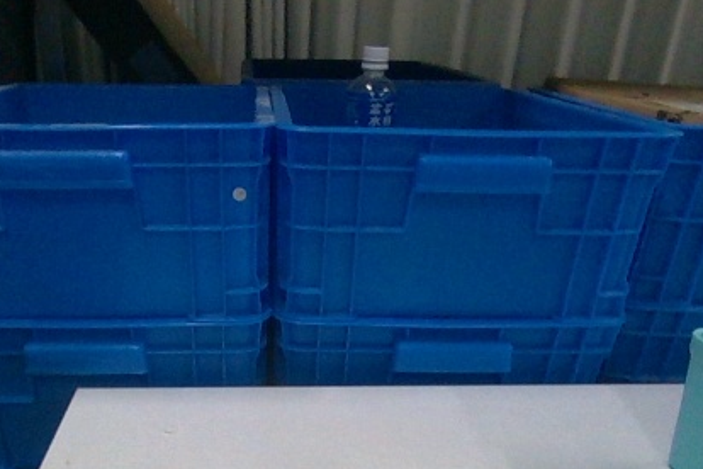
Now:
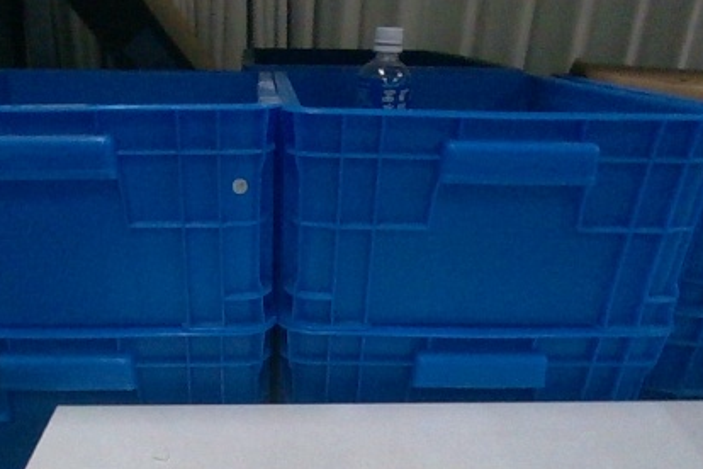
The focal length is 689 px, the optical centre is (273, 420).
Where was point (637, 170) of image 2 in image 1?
[587, 180]
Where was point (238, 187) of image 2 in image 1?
[238, 195]
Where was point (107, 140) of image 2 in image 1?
[125, 155]
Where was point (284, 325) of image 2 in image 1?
[278, 316]
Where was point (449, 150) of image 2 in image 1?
[421, 163]
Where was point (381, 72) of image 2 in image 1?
[368, 87]
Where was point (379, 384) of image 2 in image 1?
[363, 370]
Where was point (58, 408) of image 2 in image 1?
[78, 391]
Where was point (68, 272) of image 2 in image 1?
[88, 270]
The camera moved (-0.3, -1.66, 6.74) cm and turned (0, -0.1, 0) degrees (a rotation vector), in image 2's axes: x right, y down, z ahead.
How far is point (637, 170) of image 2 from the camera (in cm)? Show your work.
Match in image 1: (587, 180)
Lens distortion: small
With the camera's turn undone = (587, 180) rotated by (0, 0.1, 0) degrees = (588, 180)
Parallax in x = 588 - 637 = -49 px
Pixels from centre = 588 - 273 = 315 px
Depth = (focal length * move right - pixels from centre * move ahead) / parallax = (689 * (-0.3) - 315 * 6.74) / (-49) = (-206.7 - 2123.1) / (-49) = -2329.8 / (-49) = 47.5 cm
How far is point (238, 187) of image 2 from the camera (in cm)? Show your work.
Match in image 1: (238, 195)
Lens distortion: small
With the camera's turn undone = (238, 195) rotated by (0, 0.1, 0) degrees = (239, 195)
Parallax in y = 195 - 187 = 8 px, too small to triangulate
Depth ≈ 46.7 cm
